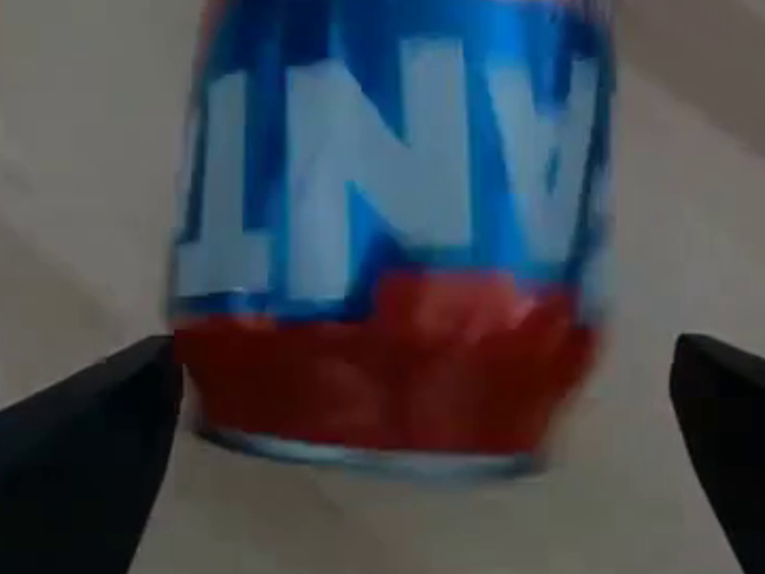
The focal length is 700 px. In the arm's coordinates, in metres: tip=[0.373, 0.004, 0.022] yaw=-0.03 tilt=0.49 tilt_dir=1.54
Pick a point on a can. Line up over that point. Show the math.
Can: at (389, 296)
Where the gripper would land: (419, 358)
Error right in the picture ≈ -0.006 m
Error up in the picture ≈ 0.009 m
Picture right, in the arm's axes = (cos(yaw), sin(yaw)) = (cos(-0.03), sin(-0.03)) = (1.000, -0.030)
Picture up, in the arm's axes = (-sin(yaw), cos(yaw)) = (0.030, 1.000)
Move = error right × picture right + error up × picture up = -0.006 × (1.000, -0.030) + 0.009 × (0.030, 1.000) = (-0.006, 0.009) m
Target = tip + move = (0.373, 0.004) + (-0.006, 0.009) = (0.367, 0.013) m
Distance to move = √((-0.006)² + 0.009²) = 0.011 m
Lined up to begin with (within 0.02 m)? 0.011 < 0.02, so yes
